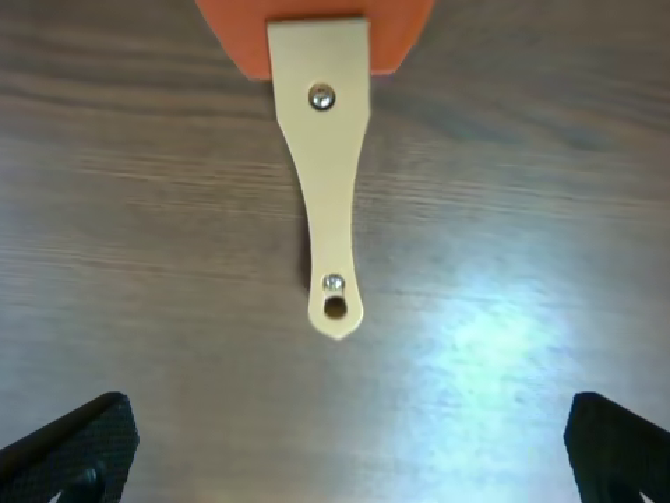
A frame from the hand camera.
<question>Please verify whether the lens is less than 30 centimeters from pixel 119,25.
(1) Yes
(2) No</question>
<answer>(1)</answer>
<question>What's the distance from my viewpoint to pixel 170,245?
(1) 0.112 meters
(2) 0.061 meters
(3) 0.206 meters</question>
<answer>(3)</answer>
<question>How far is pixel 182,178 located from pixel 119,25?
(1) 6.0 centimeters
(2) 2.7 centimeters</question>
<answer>(1)</answer>
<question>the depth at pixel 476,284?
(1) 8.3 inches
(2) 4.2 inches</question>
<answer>(1)</answer>
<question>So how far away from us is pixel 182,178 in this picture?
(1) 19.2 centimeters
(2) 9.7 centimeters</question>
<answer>(1)</answer>
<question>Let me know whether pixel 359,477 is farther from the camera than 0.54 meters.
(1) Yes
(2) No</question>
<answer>(2)</answer>
